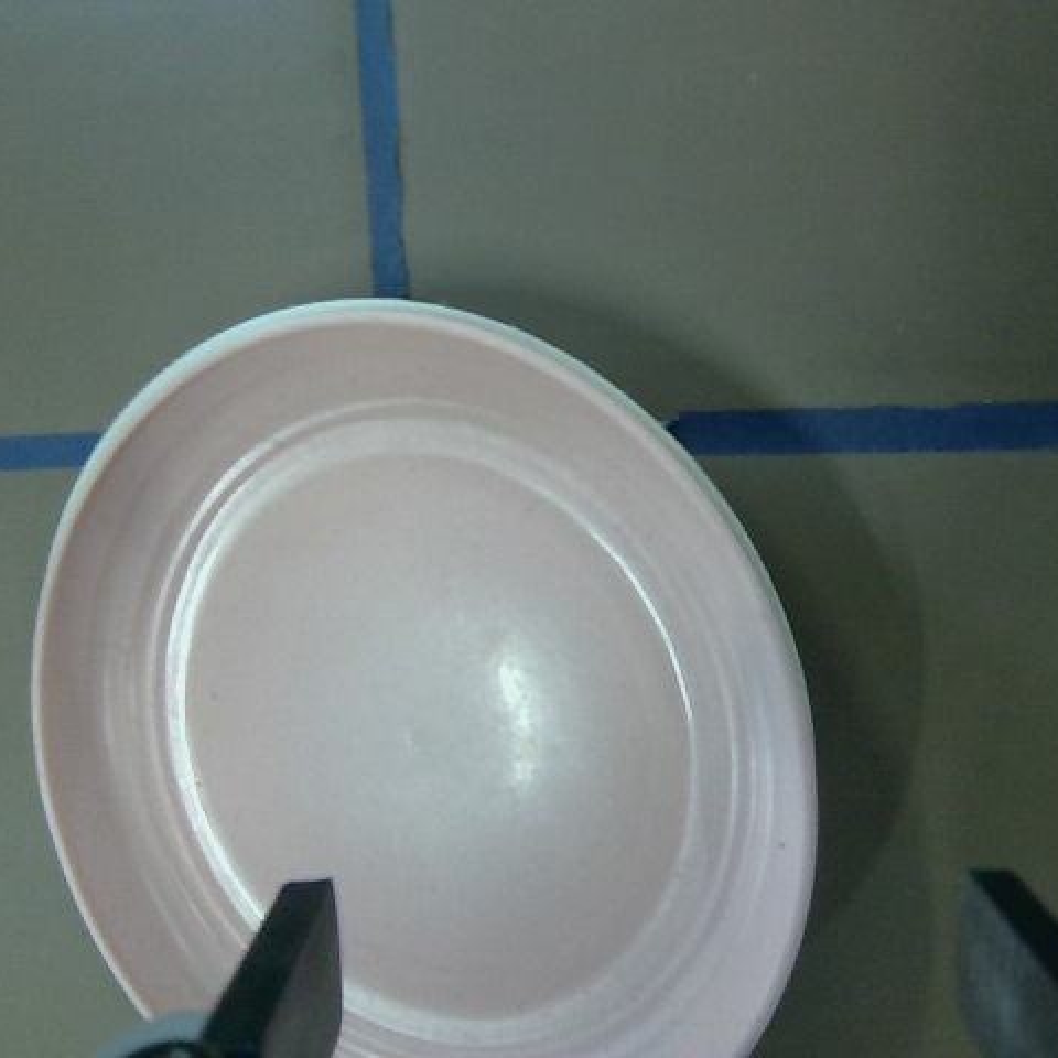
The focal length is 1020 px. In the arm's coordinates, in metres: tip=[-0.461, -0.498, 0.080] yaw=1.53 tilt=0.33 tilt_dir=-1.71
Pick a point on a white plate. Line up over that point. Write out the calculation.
White plate: at (406, 622)
Spot straight below the gripper: (723, 763)
Offset right in the image ~ -0.081 m
Offset up in the image ~ 0.028 m
Image right, in the arm's axes = (cos(yaw), sin(yaw)) = (cos(1.53), sin(1.53)) = (0.041, 0.999)
Image up, in the arm's axes = (-sin(yaw), cos(yaw)) = (-0.999, 0.041)
Move = offset right * image right + offset up * image up = -0.081 * (0.041, 0.999) + 0.028 * (-0.999, 0.041) = (-0.031, -0.080) m
Target = tip + move = (-0.461, -0.498) + (-0.031, -0.080) = (-0.492, -0.578) m
Distance to move = sqrt((-0.031)**2 + (-0.080)**2) = 0.086 m
Lined up to begin with (within 0.02 m)? 0.086 >= 0.02, so no
